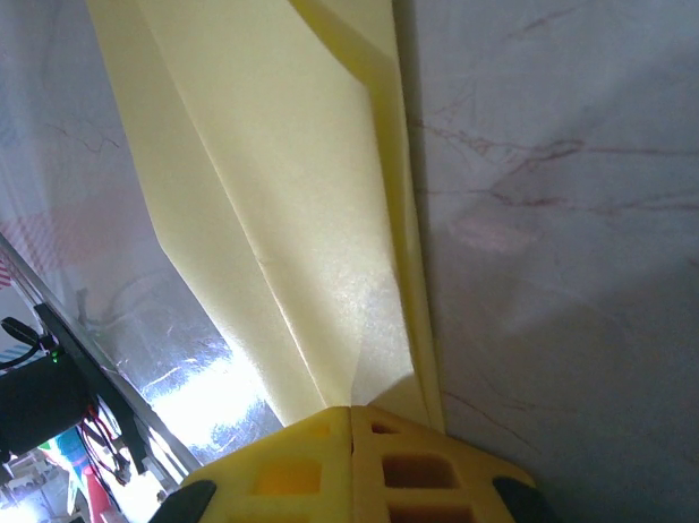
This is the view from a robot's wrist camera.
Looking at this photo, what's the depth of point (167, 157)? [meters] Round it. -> 0.11m
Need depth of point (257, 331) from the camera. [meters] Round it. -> 0.11m
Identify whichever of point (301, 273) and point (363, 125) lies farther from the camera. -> point (301, 273)
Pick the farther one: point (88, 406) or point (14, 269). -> point (14, 269)
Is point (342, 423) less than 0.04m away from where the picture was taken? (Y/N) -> N
